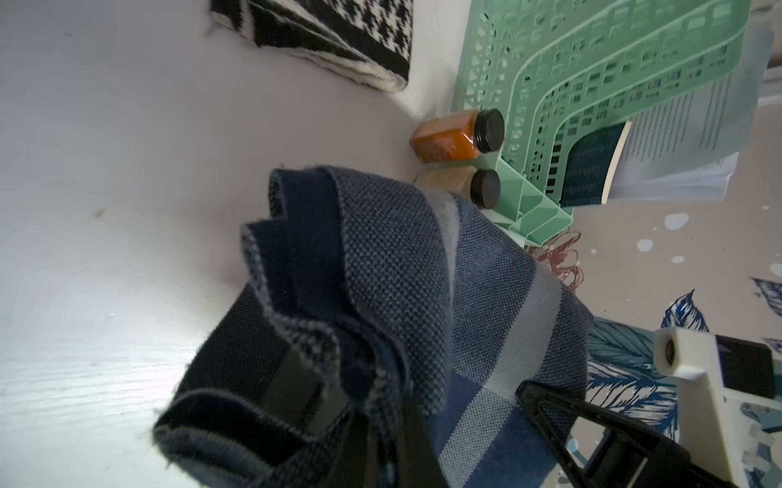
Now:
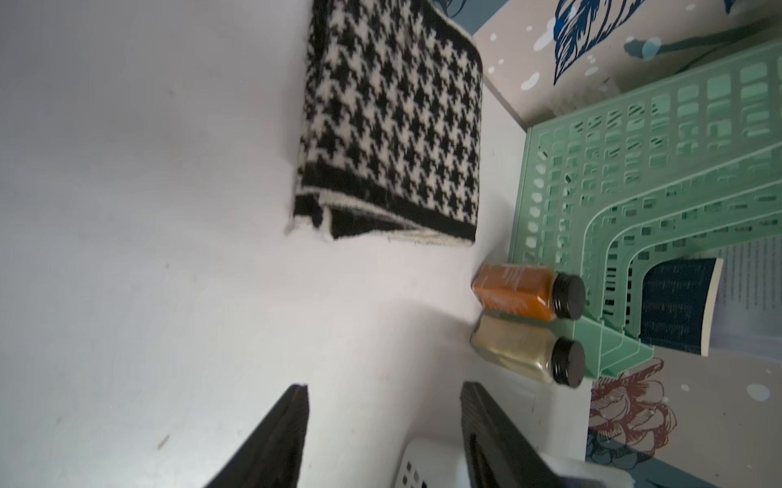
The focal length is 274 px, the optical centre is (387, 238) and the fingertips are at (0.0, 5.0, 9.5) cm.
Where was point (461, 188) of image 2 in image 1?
[392, 17]
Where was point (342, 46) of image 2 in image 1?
out of view
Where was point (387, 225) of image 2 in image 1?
[314, 41]
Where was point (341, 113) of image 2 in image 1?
out of view
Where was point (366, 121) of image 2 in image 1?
out of view
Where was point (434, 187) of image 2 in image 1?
[363, 7]
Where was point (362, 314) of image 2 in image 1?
[296, 142]
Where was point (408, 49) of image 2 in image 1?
out of view
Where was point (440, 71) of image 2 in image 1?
out of view
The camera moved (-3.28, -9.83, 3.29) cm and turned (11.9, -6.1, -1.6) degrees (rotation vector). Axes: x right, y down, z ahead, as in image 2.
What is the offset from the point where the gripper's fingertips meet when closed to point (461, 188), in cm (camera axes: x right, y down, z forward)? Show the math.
Match in image 1: (392, 17)
Lens distortion: small, but non-square pixels can throw off triangulation
Depth ~ 26.9 cm
Right of the camera ~ 7.3 cm
Down from the camera ~ -4.6 cm
From the fingertips = (right, down, depth) - fingertips = (7.3, -4.6, 26.9) - (0.0, 5.0, 9.5) = (7.3, -9.6, 17.4) cm
Between the fingers? no
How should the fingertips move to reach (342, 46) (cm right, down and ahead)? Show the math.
Match in image 1: out of view, so can't triangulate
Depth ~ 19.4 cm
Right of the camera ~ -3.1 cm
Down from the camera ~ -12.7 cm
From the fingertips = (right, down, depth) - fingertips = (-3.1, -12.7, 19.4) - (0.0, 5.0, 9.5) = (-3.1, -17.7, 9.9) cm
Between the fingers? no
